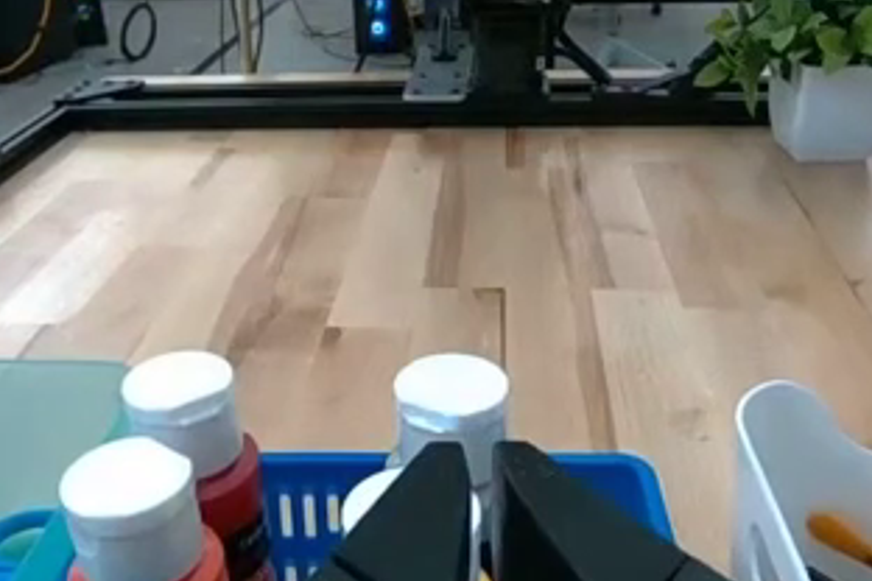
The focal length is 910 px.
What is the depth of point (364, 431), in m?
0.37
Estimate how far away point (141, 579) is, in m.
0.18
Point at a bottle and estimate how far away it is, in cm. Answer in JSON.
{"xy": [146, 574], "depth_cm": 18.0}
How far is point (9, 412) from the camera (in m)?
0.30
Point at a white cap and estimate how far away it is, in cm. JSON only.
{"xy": [127, 481], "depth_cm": 18.3}
